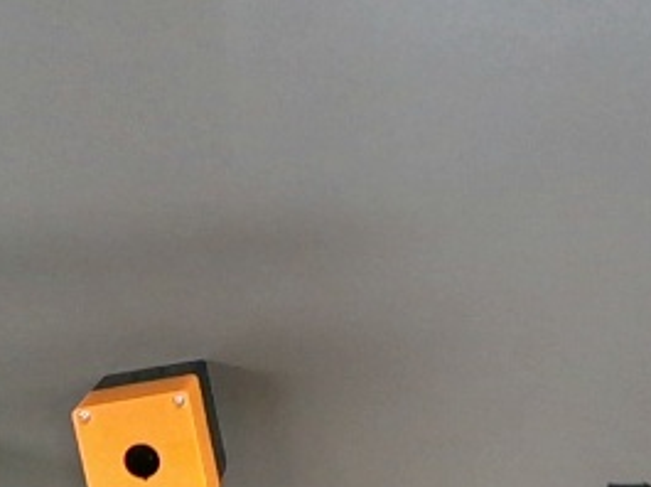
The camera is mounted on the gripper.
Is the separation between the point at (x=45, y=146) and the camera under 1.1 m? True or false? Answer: True.
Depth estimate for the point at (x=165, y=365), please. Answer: It's about 0.654 m away.
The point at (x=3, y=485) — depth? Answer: I'd estimate 0.677 m.
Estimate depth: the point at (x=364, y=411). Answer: It's about 0.651 m away.
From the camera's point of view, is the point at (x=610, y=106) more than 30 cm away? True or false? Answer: True.
